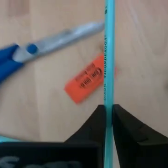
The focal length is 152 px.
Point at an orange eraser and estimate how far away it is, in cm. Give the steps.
Position in the image: (86, 85)
Opposite edges: (82, 70), (97, 87)
Size in pixels = √((97 − 82)² + (87 − 70)²) = 23 px
Real size ≈ 2.1 cm
Depth = focal length × real size ÷ size in pixels = 152 × 2.1 ÷ 23 = 13.9 cm
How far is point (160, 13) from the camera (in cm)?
13.7
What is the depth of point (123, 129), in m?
0.075
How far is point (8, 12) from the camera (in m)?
0.166
